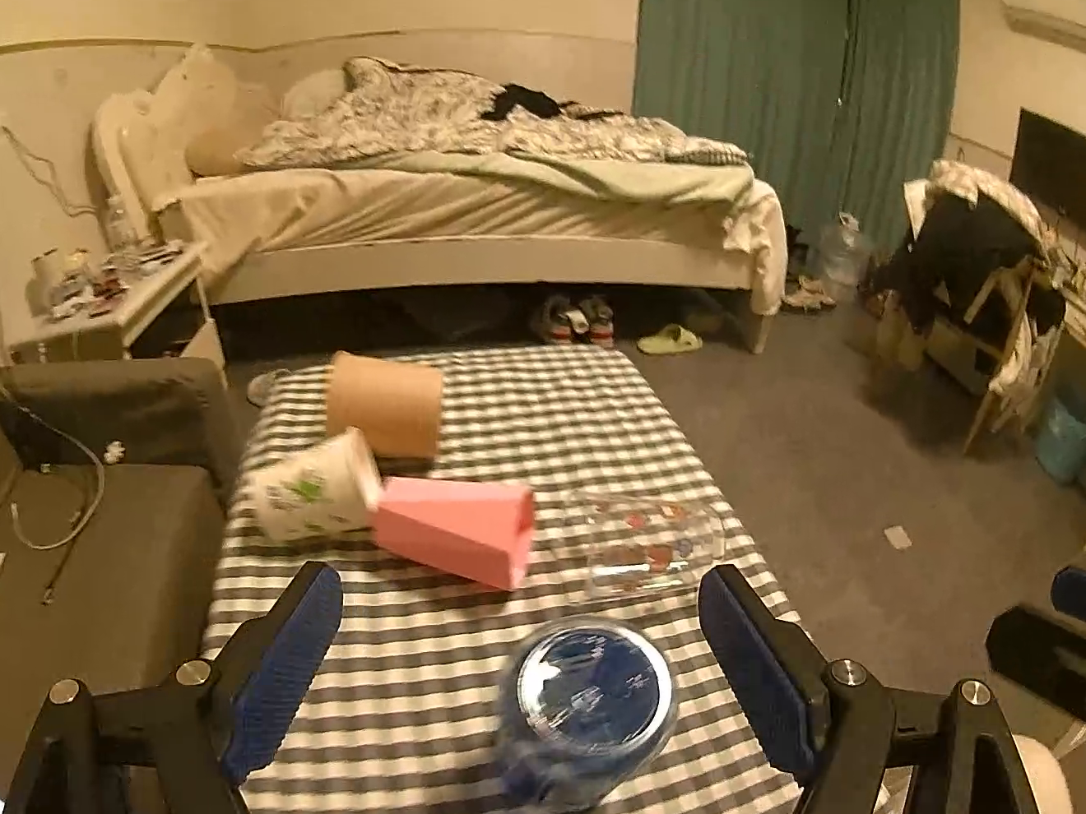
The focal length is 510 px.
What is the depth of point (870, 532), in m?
1.015
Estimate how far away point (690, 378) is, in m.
1.504
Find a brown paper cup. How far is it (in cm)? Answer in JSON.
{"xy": [394, 401], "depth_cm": 36.4}
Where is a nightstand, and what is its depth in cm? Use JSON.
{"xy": [156, 312], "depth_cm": 89.8}
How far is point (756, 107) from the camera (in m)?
2.441
